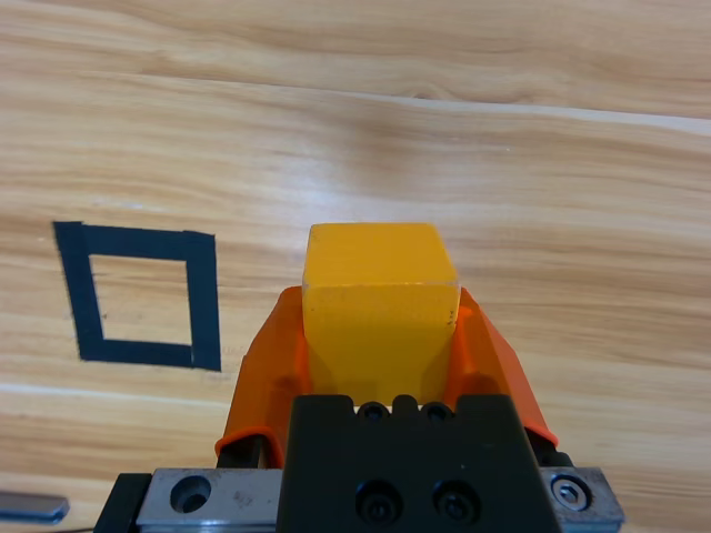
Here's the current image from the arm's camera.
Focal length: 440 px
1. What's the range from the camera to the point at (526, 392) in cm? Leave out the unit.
9.8
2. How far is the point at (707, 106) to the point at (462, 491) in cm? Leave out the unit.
26.3
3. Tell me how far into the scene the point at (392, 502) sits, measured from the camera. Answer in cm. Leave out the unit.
6.7
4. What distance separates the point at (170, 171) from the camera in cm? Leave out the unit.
25.2
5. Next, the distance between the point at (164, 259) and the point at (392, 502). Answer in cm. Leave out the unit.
24.7
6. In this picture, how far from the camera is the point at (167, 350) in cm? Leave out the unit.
30.1
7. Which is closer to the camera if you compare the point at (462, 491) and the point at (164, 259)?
point at (462, 491)
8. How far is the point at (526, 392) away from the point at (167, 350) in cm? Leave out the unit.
26.6
